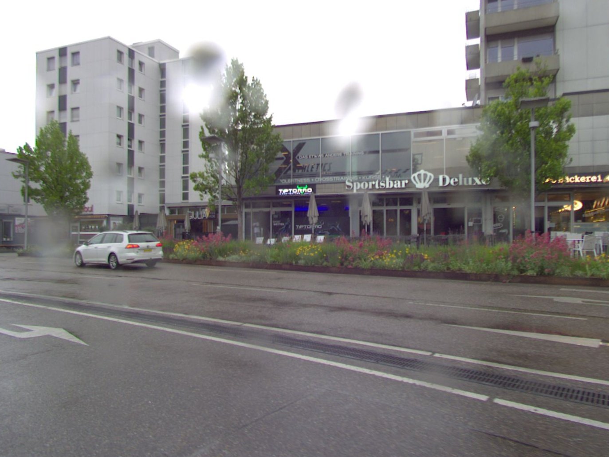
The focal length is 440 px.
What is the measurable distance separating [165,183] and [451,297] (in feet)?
146

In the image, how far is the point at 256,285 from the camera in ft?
37.5

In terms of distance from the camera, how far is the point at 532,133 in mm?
19188

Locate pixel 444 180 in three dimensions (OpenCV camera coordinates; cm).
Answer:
(770, -259, 2440)

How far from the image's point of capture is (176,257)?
63.2 ft

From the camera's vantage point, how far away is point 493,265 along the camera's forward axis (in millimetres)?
11399

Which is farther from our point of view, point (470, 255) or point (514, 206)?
point (514, 206)

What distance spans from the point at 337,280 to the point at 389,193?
1381 cm

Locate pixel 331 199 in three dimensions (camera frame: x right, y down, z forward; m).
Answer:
(1.77, -1.82, 28.90)

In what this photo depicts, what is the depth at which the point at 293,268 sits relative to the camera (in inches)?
587

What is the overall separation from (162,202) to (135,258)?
35.3 meters

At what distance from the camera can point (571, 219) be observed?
2824cm

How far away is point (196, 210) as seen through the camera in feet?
142

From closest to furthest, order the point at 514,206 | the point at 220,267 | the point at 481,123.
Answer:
the point at 220,267 < the point at 481,123 < the point at 514,206

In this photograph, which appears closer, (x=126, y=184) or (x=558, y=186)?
(x=558, y=186)

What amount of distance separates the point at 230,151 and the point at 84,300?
2193 cm

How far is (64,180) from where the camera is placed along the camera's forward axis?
99.8ft

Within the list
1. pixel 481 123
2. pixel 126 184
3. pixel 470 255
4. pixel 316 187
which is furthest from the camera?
pixel 126 184

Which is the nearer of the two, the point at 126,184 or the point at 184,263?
the point at 184,263

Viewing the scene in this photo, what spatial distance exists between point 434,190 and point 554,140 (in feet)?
21.3

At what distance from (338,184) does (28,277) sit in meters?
16.9

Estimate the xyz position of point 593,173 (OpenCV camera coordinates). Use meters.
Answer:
(14.20, -2.64, 21.82)

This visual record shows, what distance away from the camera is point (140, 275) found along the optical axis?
15081mm
